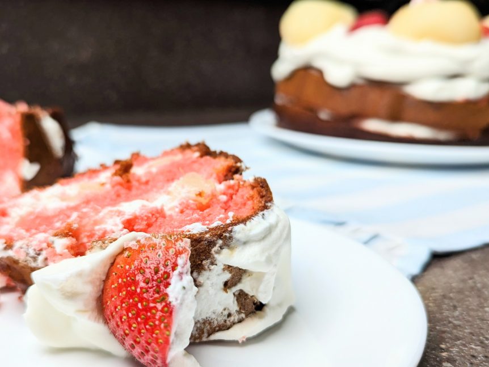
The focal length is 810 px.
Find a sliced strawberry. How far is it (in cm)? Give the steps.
Location: (370, 20)
Edges: (351, 26), (387, 15)
Apparent size = sqrt((387 - 351)^2 + (26 - 15)^2) = 38 px
True size ≈ 2.8 cm
Distance = focal length * true size / apparent size = 810 * 2.8 / 38 = 59.7 cm
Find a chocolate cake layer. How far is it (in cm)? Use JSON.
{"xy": [397, 105], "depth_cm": 57.2}
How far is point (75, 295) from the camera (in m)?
0.33
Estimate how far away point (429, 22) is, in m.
0.56
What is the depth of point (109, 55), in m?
0.74
